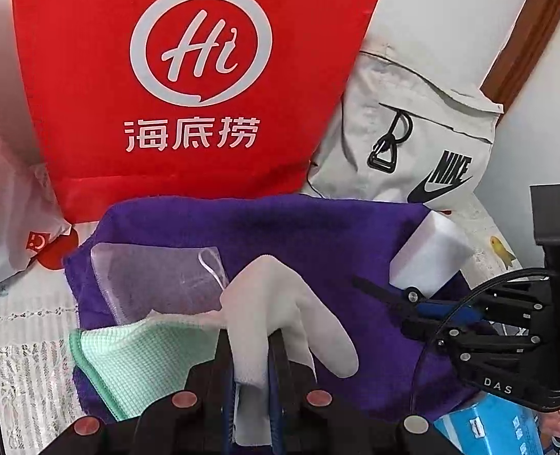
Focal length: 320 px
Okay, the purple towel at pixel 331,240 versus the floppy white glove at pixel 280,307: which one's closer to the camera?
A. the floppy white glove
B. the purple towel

A

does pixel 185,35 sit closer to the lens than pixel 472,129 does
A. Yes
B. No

A

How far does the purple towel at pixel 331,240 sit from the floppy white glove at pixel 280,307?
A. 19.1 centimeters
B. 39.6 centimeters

A

